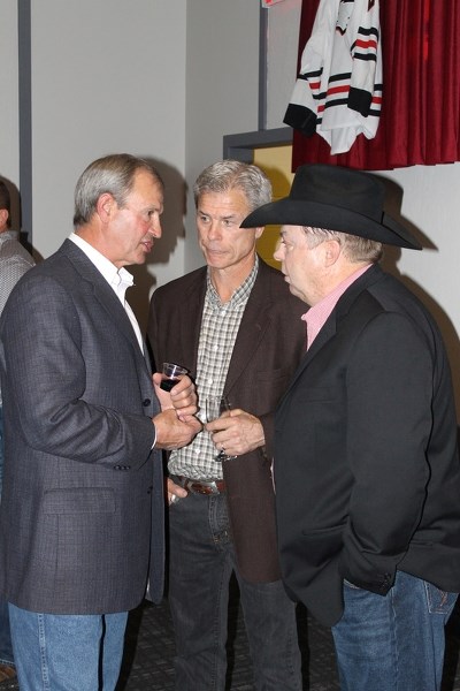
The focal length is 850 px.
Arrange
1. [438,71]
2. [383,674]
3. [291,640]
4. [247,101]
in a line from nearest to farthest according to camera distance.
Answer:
[383,674] < [291,640] < [438,71] < [247,101]

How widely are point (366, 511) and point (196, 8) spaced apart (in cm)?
441

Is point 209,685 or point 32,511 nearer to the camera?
point 32,511

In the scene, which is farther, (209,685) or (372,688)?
(209,685)

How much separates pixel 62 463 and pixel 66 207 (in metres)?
3.40

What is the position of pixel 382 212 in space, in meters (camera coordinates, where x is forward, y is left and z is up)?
(1.85, -0.33, 0.29)

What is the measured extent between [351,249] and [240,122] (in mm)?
3341

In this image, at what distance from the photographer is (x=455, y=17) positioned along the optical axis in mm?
3309

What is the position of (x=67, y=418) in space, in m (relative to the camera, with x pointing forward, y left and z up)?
(1.77, 0.34, -0.15)

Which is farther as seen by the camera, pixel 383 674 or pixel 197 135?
pixel 197 135

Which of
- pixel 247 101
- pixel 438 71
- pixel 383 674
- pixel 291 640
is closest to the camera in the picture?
pixel 383 674

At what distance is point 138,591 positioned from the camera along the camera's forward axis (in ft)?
6.53

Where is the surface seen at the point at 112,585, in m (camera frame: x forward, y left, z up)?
(1.92, 0.27, -0.54)

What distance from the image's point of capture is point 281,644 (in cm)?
230

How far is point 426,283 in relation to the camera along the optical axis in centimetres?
380

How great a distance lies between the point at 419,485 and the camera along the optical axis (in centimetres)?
162

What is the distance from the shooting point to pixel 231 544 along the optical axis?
2.35 m

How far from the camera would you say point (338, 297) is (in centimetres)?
180

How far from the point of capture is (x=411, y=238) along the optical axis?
5.92 ft

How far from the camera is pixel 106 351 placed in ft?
6.20

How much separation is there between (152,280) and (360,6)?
2337mm

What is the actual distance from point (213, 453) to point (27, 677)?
739mm

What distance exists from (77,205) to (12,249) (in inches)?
58.0
